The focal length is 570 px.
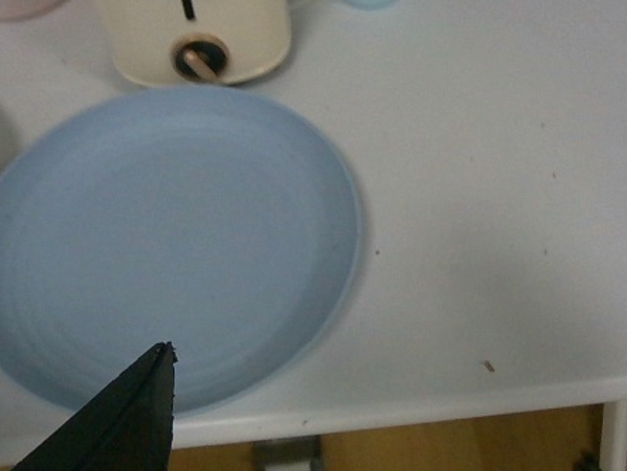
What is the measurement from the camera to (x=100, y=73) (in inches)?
17.46

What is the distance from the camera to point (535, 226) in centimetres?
36.3

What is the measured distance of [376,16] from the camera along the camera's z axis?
18.89 inches

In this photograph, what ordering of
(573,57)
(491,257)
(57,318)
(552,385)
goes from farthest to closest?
1. (573,57)
2. (491,257)
3. (57,318)
4. (552,385)

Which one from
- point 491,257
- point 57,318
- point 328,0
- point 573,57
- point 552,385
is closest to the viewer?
point 552,385

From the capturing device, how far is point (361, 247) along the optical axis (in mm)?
358

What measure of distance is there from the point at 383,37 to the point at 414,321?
25.5 cm

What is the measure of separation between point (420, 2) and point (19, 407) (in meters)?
0.431

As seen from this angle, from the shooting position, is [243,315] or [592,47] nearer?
[243,315]

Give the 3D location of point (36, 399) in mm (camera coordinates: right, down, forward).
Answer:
(-134, 79, 280)

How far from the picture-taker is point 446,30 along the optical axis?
0.470m

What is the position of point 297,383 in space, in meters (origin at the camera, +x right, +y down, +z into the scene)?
(-0.009, 0.081, 0.310)

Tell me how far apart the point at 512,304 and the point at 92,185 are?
0.278m

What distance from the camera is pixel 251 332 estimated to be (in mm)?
322

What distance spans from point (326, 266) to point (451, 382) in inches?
3.80

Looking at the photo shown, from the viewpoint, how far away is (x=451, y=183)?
1.255 feet

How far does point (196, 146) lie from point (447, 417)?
0.239 metres

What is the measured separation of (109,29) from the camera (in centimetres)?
38.2

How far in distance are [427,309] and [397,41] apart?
9.54 inches

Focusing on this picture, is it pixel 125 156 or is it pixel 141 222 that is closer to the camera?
pixel 141 222

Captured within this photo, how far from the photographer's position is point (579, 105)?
1.389ft

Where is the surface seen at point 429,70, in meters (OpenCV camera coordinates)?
(0.092, -0.132, 0.444)

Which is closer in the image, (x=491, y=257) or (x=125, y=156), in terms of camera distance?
(x=491, y=257)
